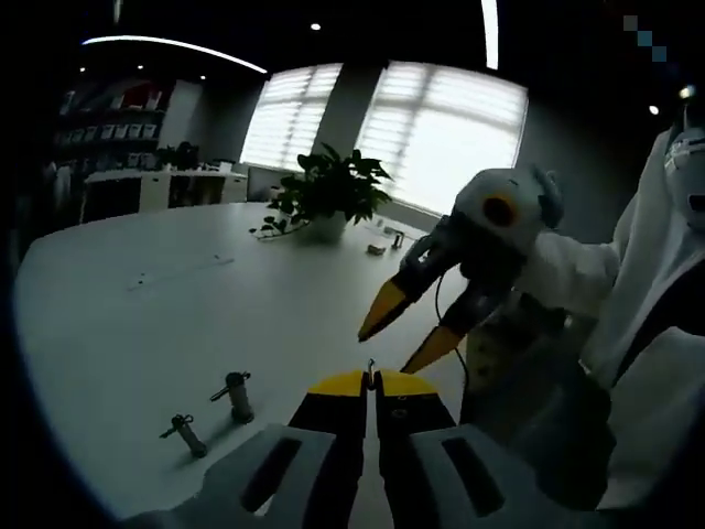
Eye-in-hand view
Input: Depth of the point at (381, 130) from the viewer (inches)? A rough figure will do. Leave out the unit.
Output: 91
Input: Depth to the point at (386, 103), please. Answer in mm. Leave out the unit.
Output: 2218
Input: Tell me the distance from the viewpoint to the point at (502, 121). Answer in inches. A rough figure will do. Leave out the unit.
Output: 69
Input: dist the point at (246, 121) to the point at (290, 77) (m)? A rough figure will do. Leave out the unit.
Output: 1.18
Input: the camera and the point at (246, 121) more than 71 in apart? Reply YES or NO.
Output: YES
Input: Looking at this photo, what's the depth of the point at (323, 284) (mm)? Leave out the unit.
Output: 539
